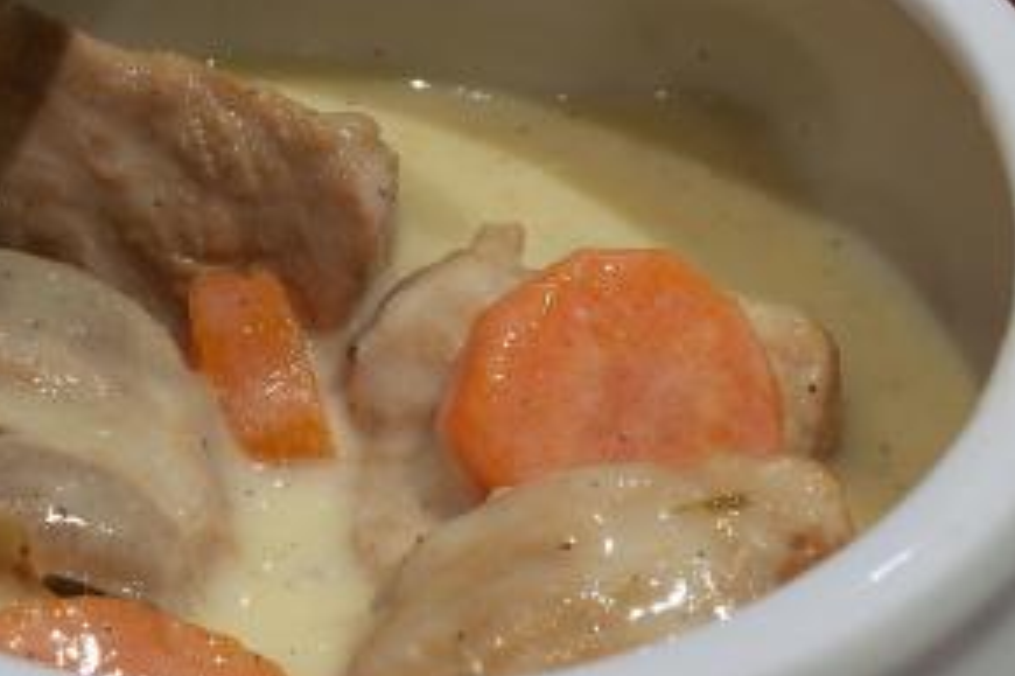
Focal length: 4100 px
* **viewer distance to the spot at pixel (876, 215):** 36.0 centimeters
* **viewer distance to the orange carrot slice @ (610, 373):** 34.1 centimeters
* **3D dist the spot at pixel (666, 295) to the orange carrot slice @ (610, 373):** 1.1 centimeters
